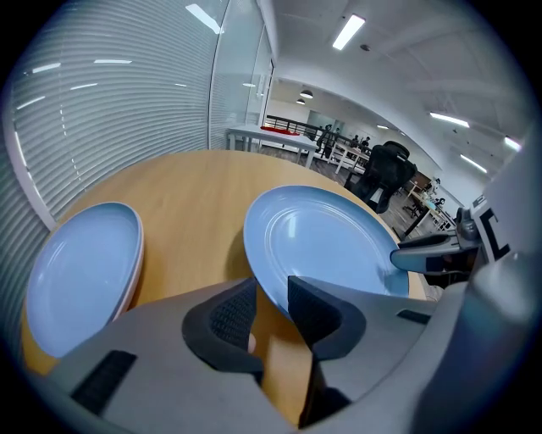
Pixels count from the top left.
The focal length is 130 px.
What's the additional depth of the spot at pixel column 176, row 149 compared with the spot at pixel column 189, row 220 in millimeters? Around 406 millimeters
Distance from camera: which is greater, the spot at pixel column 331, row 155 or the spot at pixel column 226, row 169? The spot at pixel column 331, row 155
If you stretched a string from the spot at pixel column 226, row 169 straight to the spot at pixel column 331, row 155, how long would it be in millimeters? Around 4356 millimeters
